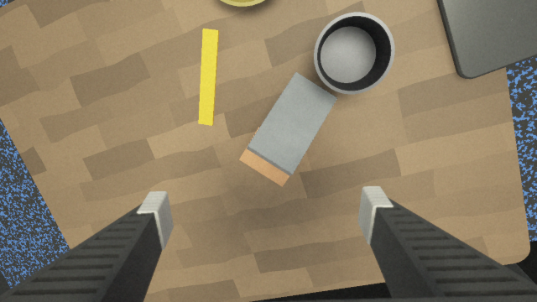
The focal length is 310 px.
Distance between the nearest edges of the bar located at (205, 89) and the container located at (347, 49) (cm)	9
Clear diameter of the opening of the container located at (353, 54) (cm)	5
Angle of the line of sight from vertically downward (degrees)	19
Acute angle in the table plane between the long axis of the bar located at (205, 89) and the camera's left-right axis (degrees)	83
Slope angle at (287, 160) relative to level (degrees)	34
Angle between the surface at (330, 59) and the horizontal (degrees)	0
